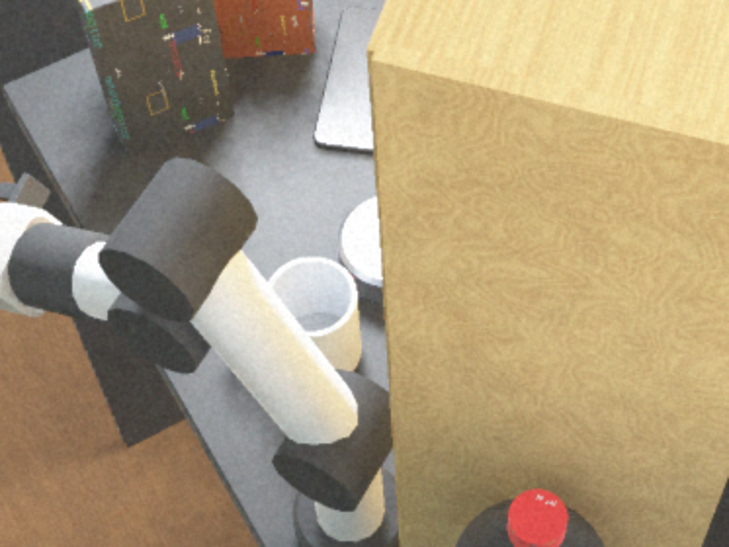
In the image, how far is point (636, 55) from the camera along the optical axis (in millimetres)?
606

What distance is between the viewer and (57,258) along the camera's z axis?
3.230ft

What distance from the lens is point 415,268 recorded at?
0.732 metres

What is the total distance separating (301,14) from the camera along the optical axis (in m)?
1.314

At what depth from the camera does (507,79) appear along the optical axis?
23.70 inches

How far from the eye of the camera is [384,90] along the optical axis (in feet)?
2.046

